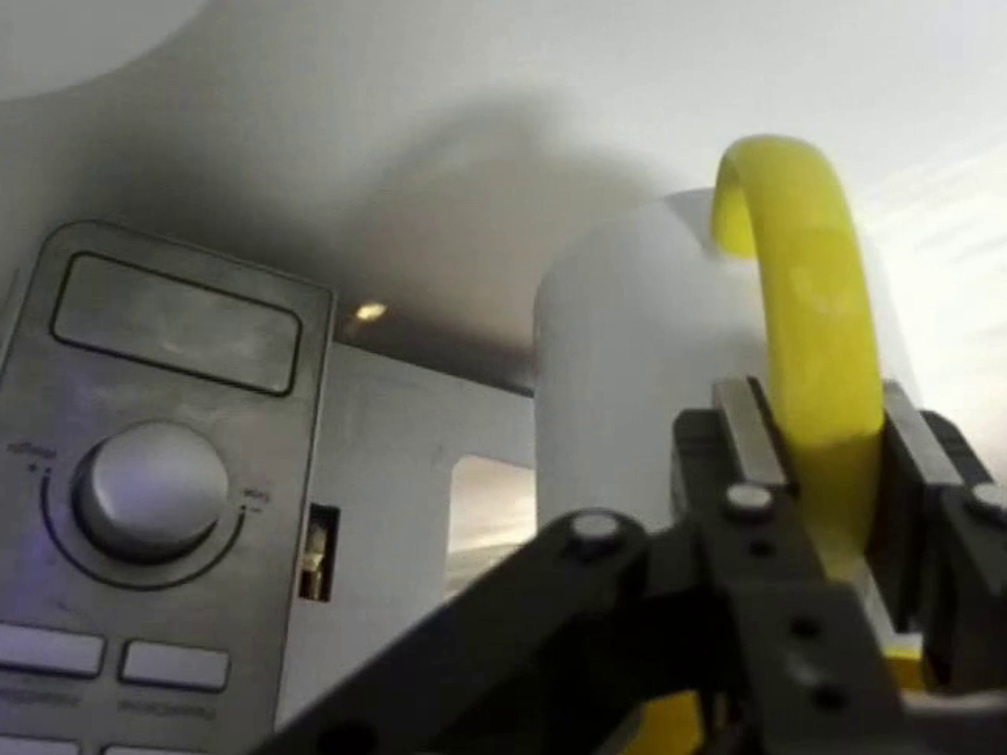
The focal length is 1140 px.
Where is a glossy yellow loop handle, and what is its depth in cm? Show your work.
Location: (783, 226)
Opposite edges: (769, 367), (873, 333)
Apparent span = √((873 − 769)² + (367 − 333)²) = 109 px
True span ≈ 1.5 cm
Distance from the camera = focal length × true span ÷ apparent span = 1140 × 1.5 ÷ 109 = 15.7 cm
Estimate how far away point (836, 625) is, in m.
0.100
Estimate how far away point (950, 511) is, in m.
0.130
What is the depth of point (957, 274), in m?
0.355
